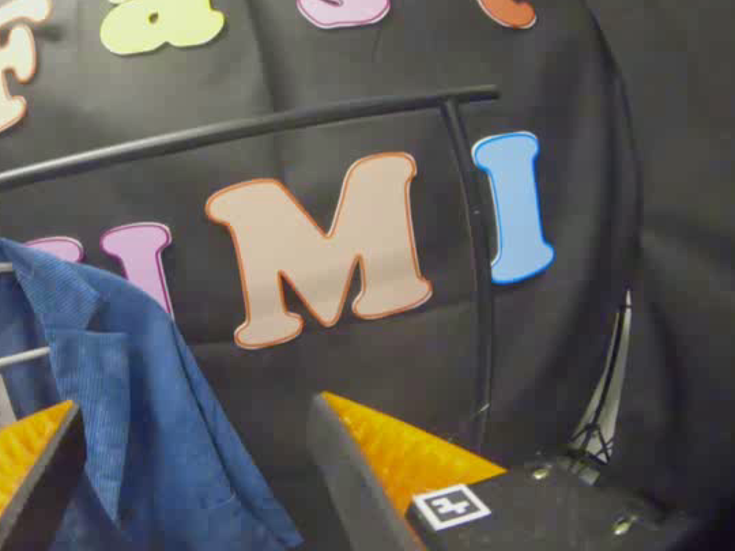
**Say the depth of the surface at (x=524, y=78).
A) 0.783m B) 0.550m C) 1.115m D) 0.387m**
A) 0.783m

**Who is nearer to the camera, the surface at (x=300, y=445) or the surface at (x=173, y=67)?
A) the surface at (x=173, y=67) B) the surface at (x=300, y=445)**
A) the surface at (x=173, y=67)

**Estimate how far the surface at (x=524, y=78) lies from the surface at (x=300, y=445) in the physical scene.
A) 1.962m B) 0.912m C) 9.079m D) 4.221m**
B) 0.912m

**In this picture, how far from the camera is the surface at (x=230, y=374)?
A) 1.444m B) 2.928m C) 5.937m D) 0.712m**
D) 0.712m

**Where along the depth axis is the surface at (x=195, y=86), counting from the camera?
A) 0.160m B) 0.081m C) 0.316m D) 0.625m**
D) 0.625m

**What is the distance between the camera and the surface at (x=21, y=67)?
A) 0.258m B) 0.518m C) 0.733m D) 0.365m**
B) 0.518m

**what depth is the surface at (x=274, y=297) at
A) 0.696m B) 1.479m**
A) 0.696m

